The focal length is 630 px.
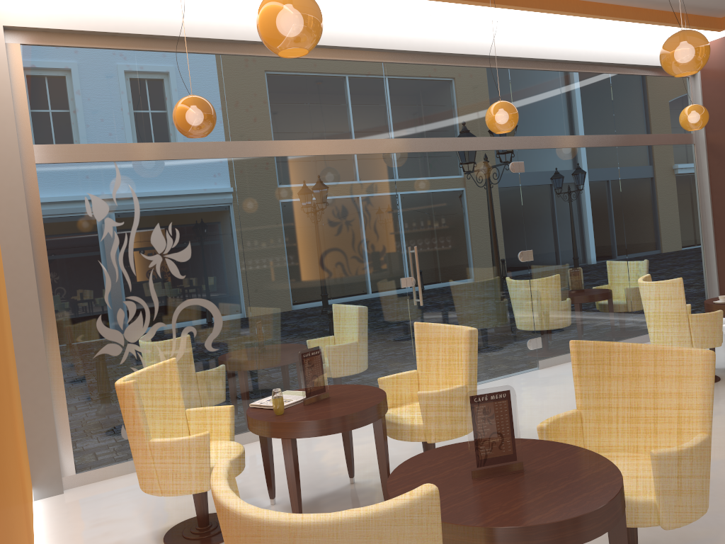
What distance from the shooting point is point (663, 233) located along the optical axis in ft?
26.9

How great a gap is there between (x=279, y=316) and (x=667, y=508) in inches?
149

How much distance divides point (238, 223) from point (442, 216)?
218 centimetres

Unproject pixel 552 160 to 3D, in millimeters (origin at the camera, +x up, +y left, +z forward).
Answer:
(1295, -2207, 7291)

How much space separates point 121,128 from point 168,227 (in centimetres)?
87

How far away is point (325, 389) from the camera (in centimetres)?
396

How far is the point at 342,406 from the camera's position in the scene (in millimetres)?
3719

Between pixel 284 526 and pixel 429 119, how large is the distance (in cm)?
552

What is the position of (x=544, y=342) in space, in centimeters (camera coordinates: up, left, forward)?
(-81, -208, 718)

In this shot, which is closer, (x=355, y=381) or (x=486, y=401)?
(x=486, y=401)

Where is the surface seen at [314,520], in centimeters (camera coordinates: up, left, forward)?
(-58, 11, 146)

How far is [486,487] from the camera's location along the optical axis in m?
2.30

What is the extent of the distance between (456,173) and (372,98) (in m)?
1.20

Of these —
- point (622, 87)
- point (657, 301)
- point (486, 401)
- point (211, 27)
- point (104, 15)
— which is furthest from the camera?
point (622, 87)

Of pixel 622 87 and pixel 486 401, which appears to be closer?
pixel 486 401

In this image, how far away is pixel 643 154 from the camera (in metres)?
8.04

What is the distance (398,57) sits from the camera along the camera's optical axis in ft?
20.7

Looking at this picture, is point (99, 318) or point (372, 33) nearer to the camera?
point (99, 318)

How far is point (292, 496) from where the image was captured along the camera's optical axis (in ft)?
11.6

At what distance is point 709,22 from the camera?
25.8 feet

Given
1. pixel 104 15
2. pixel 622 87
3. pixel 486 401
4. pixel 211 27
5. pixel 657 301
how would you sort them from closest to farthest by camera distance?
1. pixel 486 401
2. pixel 104 15
3. pixel 211 27
4. pixel 657 301
5. pixel 622 87

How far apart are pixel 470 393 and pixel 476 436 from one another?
0.55 feet

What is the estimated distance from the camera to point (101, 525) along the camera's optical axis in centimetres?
406
